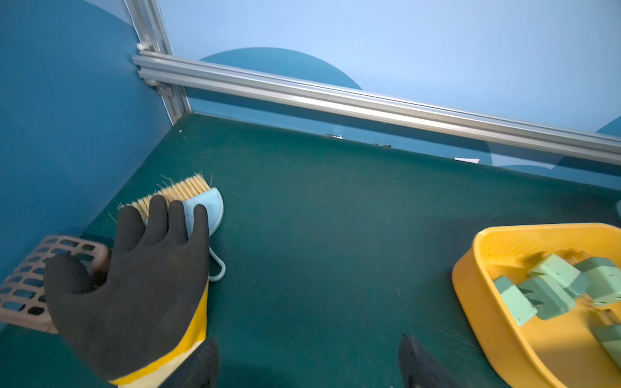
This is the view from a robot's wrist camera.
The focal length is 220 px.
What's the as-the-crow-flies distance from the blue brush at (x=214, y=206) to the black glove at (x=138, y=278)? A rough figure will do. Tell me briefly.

Roughly 11 cm.

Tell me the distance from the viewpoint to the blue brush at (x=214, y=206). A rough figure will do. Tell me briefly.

About 29 cm.

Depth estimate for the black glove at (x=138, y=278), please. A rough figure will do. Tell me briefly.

Somewhere near 20 cm.

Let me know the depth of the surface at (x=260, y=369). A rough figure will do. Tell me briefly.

20 cm.

